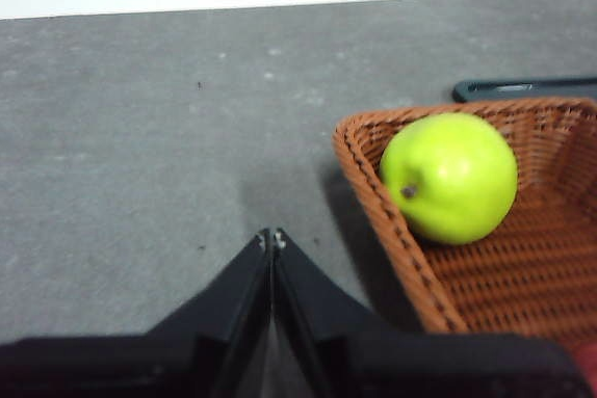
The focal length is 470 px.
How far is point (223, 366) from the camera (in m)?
0.069
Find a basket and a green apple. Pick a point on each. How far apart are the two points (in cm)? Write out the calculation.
Basket: at (389, 221), depth: about 22.3 cm
Green apple: at (450, 175), depth: about 24.2 cm
Gap in the image plane: about 4.2 cm
Depth gap = 24.2 - 22.3 = 1.9 cm
Total distance = sqrt(gap in the image plane^2 + depth gap^2) = sqrt(4.2^2 + 1.9^2) = 4.6 cm
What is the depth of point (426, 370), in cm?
5.2
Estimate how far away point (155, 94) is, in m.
0.485
